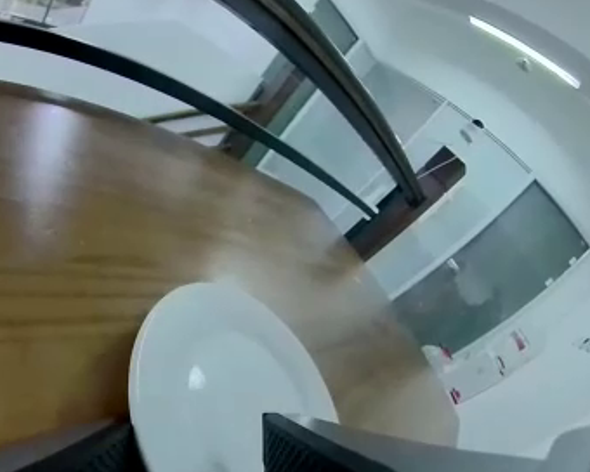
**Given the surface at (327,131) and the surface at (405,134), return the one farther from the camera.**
The surface at (327,131).

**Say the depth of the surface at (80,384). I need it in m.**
Approximately 0.08 m.

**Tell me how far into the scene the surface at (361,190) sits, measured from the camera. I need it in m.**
Approximately 3.65 m.

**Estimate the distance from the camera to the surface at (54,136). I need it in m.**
Approximately 0.18 m.

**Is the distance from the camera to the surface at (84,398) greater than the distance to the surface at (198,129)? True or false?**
False.

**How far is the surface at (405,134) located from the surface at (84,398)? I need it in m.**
Approximately 3.93 m.

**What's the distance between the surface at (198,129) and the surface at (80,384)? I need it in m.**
Approximately 2.25 m.

